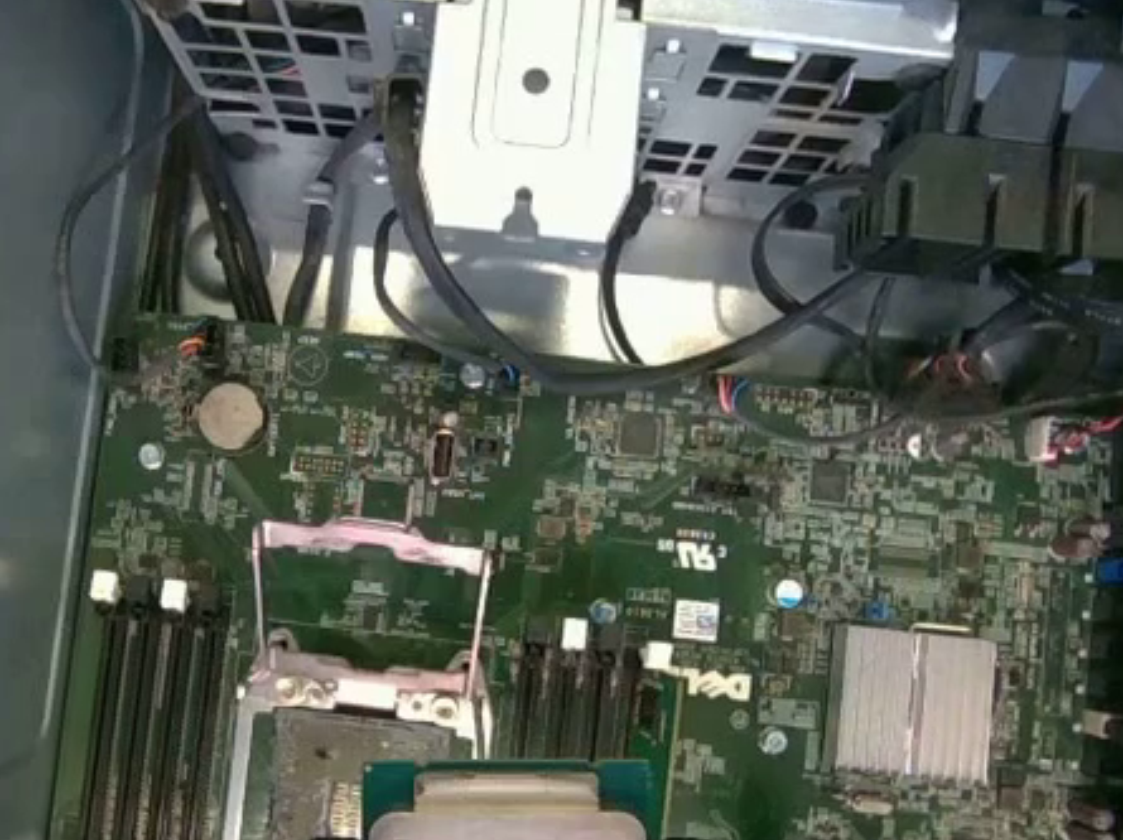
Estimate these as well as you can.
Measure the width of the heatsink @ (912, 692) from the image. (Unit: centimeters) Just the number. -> 4.6
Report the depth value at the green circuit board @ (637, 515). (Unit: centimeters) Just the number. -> 30.1
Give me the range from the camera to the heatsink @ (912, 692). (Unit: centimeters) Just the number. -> 28.6
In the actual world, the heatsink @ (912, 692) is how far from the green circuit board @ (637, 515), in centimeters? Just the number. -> 9.3
